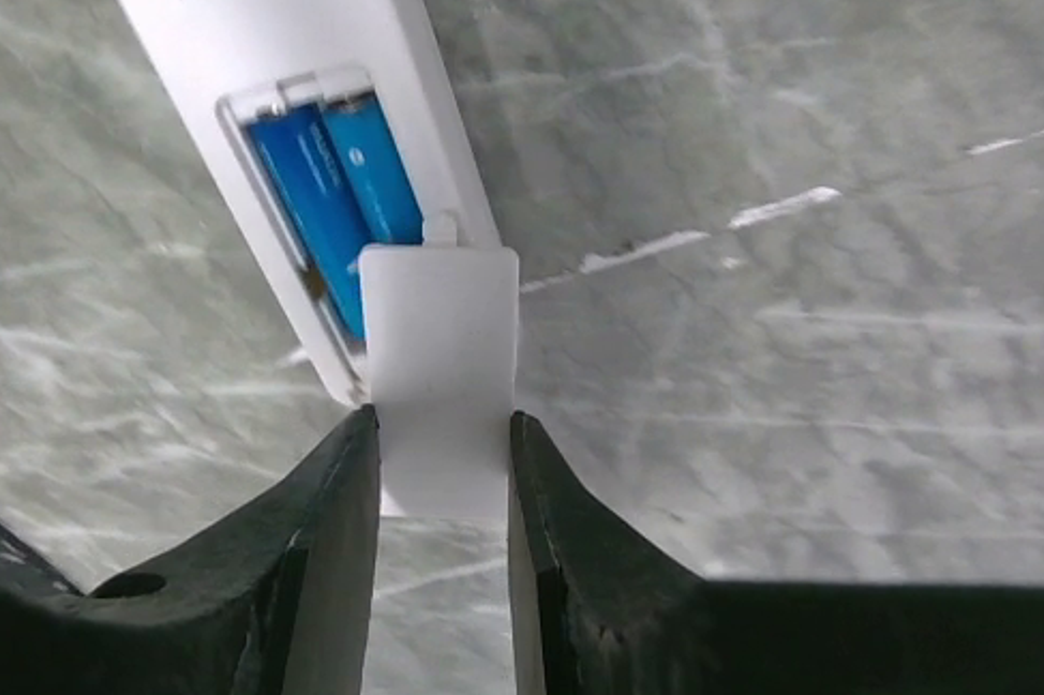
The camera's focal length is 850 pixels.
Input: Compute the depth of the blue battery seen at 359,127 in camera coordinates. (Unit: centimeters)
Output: It's roughly 12.0 cm from the lens.
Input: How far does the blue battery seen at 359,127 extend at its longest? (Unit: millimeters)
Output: Somewhere around 24 mm.
